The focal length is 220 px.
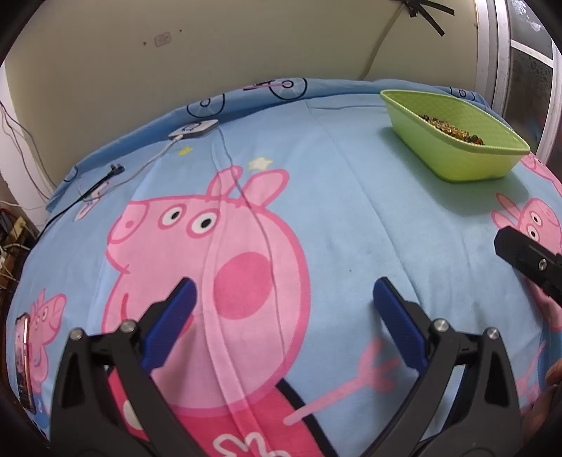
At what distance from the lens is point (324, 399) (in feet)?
0.266

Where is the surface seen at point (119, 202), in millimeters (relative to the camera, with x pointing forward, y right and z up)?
(237, -229, 29)

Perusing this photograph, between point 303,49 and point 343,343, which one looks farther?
point 303,49

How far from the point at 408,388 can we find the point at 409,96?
0.328 m

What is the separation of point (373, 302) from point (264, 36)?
422 mm

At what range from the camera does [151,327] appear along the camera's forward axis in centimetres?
6.6

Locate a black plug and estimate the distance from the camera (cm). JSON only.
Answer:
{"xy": [114, 171], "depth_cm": 31.3}

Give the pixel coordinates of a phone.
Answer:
(23, 359)

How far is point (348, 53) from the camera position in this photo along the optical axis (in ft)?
1.016

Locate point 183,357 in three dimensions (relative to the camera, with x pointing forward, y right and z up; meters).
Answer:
(0.104, -0.062, -0.082)

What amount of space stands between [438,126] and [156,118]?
48.5 centimetres

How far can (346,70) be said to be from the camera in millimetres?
338

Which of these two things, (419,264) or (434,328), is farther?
(419,264)

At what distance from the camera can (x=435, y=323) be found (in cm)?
6.3

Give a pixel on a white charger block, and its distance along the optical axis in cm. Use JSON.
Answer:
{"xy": [193, 128], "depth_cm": 33.5}

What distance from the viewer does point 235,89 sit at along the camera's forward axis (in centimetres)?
34.9

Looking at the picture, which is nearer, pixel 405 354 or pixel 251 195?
pixel 405 354

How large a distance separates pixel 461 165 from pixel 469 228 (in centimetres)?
5.8

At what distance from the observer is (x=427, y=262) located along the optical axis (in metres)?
0.120

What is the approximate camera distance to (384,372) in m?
0.084

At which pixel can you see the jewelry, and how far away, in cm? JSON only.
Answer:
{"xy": [453, 132], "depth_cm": 19.0}
